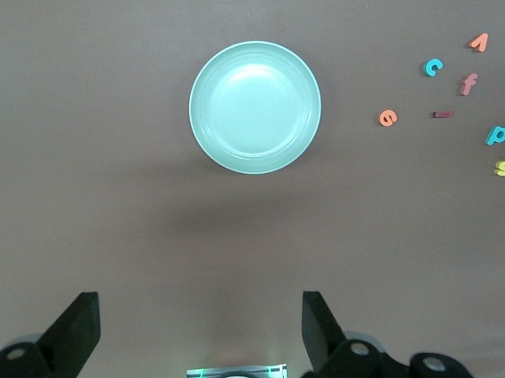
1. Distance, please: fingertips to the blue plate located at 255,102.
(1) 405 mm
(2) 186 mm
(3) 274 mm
(1)
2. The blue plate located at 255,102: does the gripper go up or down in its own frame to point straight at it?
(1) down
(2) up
(2)
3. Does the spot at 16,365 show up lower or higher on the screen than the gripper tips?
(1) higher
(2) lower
(2)
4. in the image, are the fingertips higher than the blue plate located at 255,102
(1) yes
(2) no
(2)
